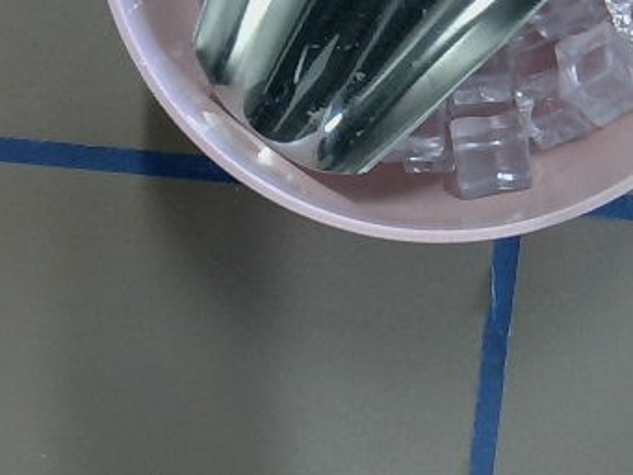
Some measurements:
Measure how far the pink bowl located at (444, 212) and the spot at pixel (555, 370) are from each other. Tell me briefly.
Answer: ~10.4 centimeters
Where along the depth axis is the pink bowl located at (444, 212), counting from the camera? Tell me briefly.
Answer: Estimated at 28.0 centimeters.
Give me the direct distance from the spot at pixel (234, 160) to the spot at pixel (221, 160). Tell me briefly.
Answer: roughly 0.4 centimeters
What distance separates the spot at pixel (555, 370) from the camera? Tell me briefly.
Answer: Close to 34.3 centimeters.
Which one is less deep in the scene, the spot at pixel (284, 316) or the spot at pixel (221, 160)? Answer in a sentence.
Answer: Pretty sure it's the spot at pixel (221, 160).
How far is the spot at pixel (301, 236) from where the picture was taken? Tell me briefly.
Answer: Depth: 34.7 centimeters.
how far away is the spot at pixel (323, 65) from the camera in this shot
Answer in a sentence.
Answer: The spot at pixel (323, 65) sits about 27.9 centimeters away.
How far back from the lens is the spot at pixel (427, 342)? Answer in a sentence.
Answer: It's roughly 34.5 centimeters from the lens.
